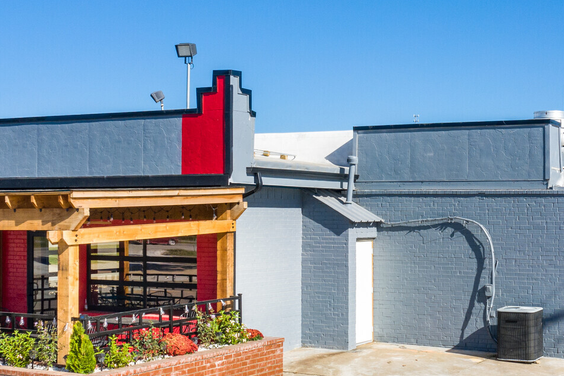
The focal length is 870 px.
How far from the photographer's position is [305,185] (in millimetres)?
16571

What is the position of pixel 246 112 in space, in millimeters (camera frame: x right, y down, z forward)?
(-607, -1280, 15085)

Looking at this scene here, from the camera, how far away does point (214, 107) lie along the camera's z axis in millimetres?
14946

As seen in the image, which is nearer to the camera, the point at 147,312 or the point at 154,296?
the point at 147,312

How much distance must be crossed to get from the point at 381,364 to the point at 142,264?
15.8ft

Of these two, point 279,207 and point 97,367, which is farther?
point 279,207

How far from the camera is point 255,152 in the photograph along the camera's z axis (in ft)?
61.8

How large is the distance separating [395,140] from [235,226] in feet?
15.3

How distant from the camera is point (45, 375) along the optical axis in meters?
10.6

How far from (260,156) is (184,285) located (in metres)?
3.17

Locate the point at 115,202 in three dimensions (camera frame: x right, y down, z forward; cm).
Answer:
(-222, 19, 1162)

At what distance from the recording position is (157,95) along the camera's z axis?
18402 millimetres

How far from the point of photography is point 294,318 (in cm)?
1668

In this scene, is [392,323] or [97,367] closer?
[97,367]

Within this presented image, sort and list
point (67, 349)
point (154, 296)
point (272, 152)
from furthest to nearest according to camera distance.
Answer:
point (272, 152)
point (154, 296)
point (67, 349)

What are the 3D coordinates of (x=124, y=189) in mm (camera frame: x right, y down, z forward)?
(-2774, 25, 15324)

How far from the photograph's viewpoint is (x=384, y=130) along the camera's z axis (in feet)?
59.0

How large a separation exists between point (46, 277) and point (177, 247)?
3.06 m

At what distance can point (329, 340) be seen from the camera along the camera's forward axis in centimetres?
1666

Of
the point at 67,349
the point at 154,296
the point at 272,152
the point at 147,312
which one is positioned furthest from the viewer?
the point at 272,152

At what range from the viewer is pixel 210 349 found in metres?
12.9

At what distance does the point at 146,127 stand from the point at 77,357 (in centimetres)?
585

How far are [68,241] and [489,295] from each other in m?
8.78
